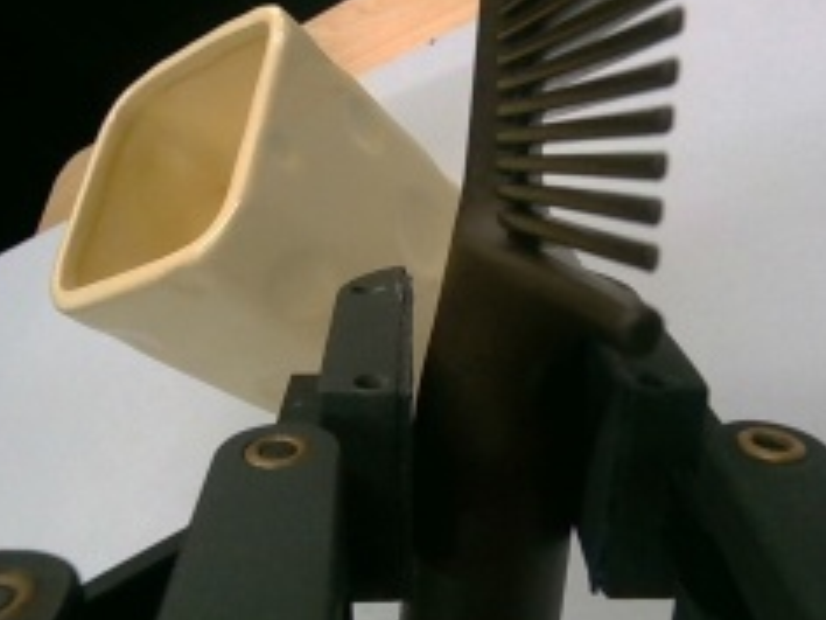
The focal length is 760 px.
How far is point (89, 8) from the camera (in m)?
1.315
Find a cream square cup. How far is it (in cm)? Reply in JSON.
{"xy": [264, 190], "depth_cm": 17.7}
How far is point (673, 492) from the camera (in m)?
0.080
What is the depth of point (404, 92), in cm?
34.3
